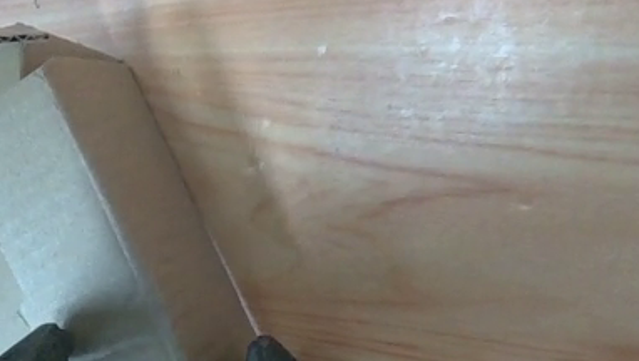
| depth at point (46, 79) | 0.134 m |
| sensor-to-point (557, 2) distance | 0.114 m |
| 3D distance between point (507, 134) and point (629, 161) | 0.018 m |
| point (524, 196) to point (72, 181) dist | 0.080 m |
| point (514, 17) distance from lens | 0.118 m |
| point (524, 196) depth estimate | 0.123 m |
